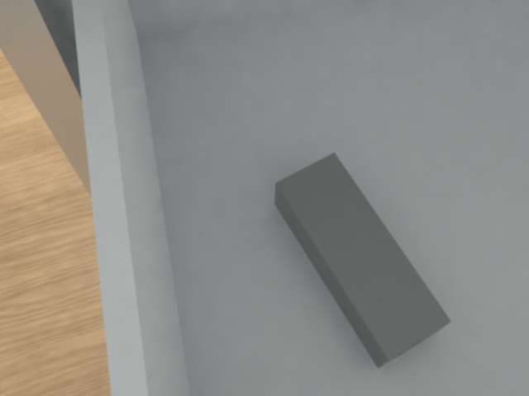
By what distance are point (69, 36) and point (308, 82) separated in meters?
0.12

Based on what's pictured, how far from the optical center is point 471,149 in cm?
29.2

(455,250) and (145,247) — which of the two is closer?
(145,247)

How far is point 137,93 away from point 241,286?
0.09 m

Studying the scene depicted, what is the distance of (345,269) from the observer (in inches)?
9.69

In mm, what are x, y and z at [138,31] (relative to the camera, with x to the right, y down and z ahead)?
(-61, -81, 311)

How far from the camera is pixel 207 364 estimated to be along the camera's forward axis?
25.3cm

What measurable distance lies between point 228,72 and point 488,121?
0.12 metres

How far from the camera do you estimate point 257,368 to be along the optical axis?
0.25 m

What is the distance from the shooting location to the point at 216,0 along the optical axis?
0.30 meters

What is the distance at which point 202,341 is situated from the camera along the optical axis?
0.26m

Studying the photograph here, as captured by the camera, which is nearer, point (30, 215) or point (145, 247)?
point (145, 247)

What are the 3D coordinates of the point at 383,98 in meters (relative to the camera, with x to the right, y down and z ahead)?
(0.056, -0.047, 0.302)

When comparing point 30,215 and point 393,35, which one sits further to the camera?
point 30,215

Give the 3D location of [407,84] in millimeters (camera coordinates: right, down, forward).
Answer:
(69, -54, 306)

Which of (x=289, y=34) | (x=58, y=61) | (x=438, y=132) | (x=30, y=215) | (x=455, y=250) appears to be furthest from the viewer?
(x=30, y=215)

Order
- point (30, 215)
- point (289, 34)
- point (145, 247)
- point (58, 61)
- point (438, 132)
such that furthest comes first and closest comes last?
point (30, 215) > point (289, 34) > point (438, 132) > point (58, 61) > point (145, 247)

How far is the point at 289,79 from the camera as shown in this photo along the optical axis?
30.6 centimetres

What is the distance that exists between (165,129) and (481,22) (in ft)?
0.55

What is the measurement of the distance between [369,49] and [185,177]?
112mm

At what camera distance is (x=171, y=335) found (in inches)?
8.57

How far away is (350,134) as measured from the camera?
0.29m

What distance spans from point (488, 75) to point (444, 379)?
147mm
